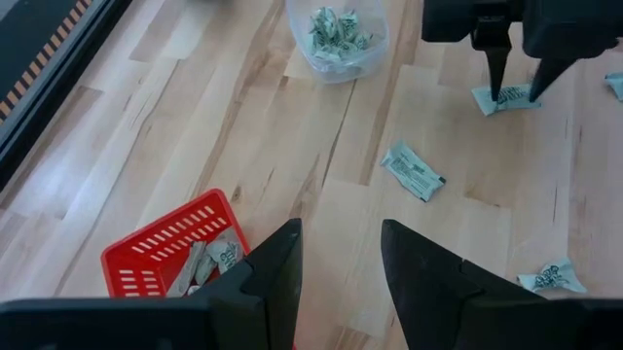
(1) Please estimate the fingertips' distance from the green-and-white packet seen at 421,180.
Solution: I estimate 8.4 inches.
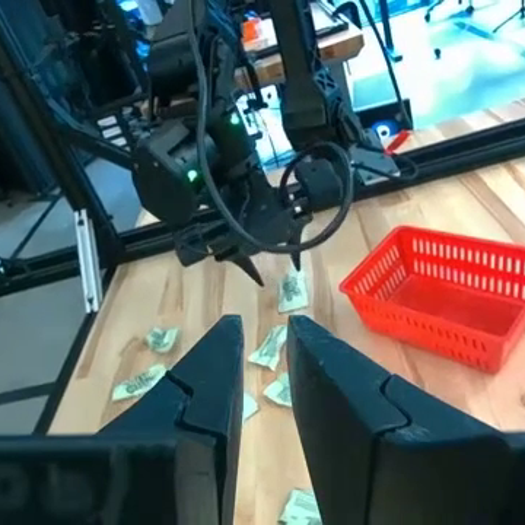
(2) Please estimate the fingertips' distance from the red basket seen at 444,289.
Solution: I estimate 16.5 inches.
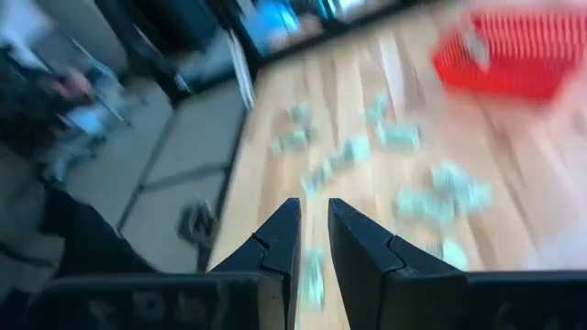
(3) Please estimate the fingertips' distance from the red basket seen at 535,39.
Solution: I estimate 17.2 inches.
